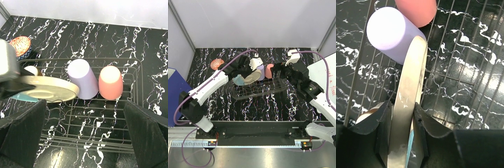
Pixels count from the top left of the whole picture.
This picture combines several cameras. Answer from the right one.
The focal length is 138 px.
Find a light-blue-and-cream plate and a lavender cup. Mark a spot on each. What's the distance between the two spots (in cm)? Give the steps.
Light-blue-and-cream plate: at (409, 81), depth: about 12.3 cm
Lavender cup: at (391, 33), depth: about 18.5 cm
Offset across the image: about 7.0 cm
Depth offset = 18.5 - 12.3 = 6.2 cm
Straight-line distance = sqrt(offset across the image^2 + depth offset^2) = sqrt(7.0^2 + 6.2^2) = 9.4 cm
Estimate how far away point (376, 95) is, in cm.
37.5
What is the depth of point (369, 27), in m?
0.192
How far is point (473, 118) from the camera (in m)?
0.307
